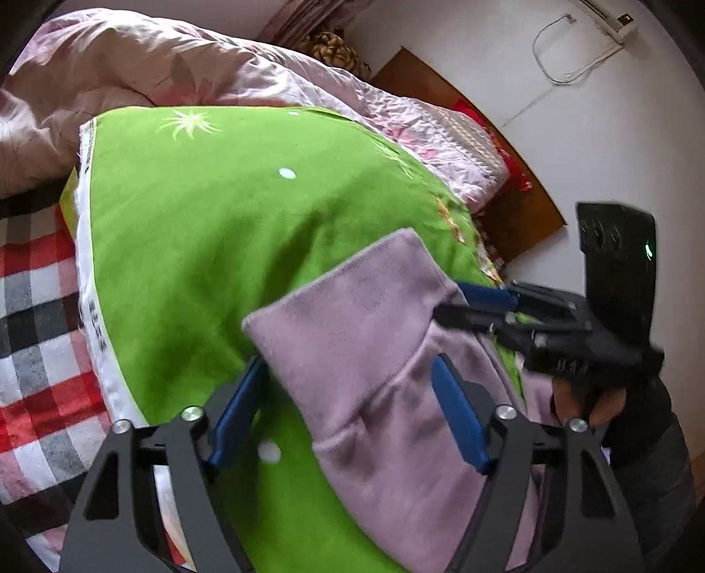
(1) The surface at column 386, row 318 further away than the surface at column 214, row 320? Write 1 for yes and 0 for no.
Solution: 1
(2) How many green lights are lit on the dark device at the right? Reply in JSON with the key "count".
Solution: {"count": 1}
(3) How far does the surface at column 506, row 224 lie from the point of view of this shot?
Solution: About 131.9 cm from the camera.
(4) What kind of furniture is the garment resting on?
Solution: A bed
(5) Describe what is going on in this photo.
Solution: A pinkish-purple piece of clothing lies on a green cloth, with the gripper's jaws positioned around it. On the right, a hand holds another dark gripper device that reaches toward the garment. Rumpled bedding, a wooden headboard and a pale wall are in the background.
